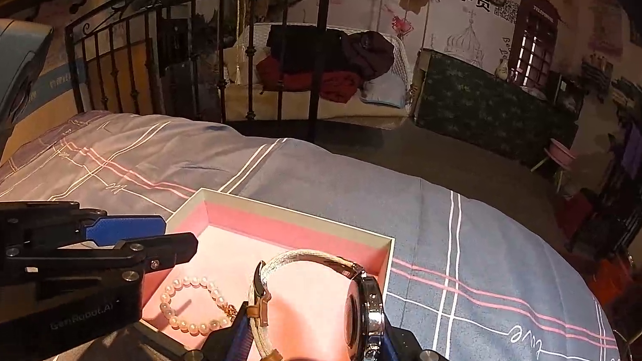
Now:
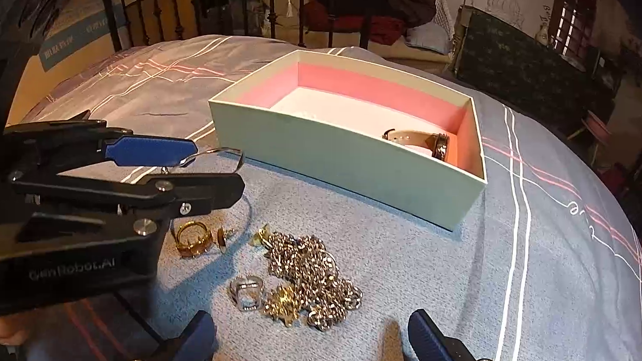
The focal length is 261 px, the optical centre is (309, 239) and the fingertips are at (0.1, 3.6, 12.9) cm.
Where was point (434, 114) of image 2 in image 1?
[351, 259]
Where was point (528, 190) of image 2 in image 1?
[456, 336]
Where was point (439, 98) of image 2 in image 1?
[355, 241]
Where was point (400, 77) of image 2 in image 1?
[311, 222]
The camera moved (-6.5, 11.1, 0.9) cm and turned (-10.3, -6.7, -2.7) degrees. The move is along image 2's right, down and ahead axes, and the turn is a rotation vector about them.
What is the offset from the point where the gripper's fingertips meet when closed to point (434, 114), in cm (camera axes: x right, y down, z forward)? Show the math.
Same point in image 1: (351, 259)
Lens distortion: too large to triangulate
Depth: about 23.4 cm
Right of the camera: about 13.5 cm
Down from the camera: about -13.5 cm
Offset = (right, down, depth) - fingertips = (13.5, -13.5, 23.4) - (0.1, 3.6, 12.9) = (13.4, -17.1, 10.5) cm
Between the fingers? no
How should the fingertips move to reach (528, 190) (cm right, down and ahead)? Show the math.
Same point in image 1: (456, 336)
Lens distortion: too large to triangulate
Depth: about 19.3 cm
Right of the camera: about 22.4 cm
Down from the camera: about -4.9 cm
Offset = (right, down, depth) - fingertips = (22.4, -4.9, 19.3) - (0.1, 3.6, 12.9) = (22.3, -8.5, 6.4) cm
Between the fingers? no
